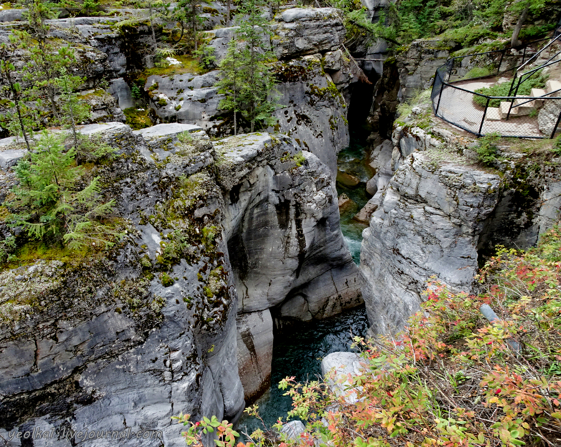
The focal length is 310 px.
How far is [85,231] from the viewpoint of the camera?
6.38 m

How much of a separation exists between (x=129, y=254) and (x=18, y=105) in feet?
12.0

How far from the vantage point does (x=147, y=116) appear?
599 inches

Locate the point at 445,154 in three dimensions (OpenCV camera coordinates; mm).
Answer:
(5115, -2119, 9727)

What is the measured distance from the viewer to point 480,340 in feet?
14.2

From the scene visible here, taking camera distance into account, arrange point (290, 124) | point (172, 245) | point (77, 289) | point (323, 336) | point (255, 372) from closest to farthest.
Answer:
1. point (77, 289)
2. point (172, 245)
3. point (255, 372)
4. point (323, 336)
5. point (290, 124)

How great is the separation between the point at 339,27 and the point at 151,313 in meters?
19.8

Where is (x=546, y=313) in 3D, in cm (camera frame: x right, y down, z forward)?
(374, 126, 443)

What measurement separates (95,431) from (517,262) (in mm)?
9387

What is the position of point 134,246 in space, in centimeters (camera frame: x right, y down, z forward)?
(-320, 51, 692)

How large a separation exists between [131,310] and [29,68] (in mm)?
7808

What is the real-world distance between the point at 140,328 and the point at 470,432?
5876mm

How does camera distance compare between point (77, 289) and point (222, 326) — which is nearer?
point (77, 289)

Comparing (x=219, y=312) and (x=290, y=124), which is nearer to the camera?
(x=219, y=312)

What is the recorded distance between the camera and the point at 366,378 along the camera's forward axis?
14.8 ft

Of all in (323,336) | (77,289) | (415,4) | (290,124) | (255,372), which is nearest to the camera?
(77,289)

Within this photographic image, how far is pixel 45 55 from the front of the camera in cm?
758

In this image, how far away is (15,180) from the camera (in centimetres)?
626

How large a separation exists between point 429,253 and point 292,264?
17.7 feet

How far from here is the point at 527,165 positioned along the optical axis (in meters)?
8.84

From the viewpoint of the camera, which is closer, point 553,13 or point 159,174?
point 159,174

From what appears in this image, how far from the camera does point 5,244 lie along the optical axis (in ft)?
18.9

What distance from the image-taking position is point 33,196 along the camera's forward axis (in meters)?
6.03
